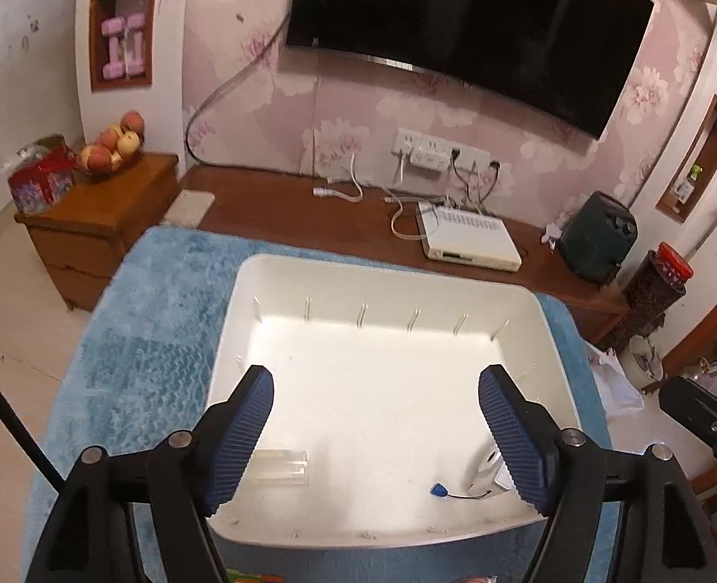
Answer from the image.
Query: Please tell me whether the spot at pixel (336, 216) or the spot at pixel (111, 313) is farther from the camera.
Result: spot at pixel (336, 216)
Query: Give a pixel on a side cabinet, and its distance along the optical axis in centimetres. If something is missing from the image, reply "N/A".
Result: (92, 222), 65 centimeters
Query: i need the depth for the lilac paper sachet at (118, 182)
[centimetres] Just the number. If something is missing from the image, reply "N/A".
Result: N/A
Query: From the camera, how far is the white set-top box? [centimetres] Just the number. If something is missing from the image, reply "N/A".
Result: 99
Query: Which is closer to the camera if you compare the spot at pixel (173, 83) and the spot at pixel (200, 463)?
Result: spot at pixel (200, 463)
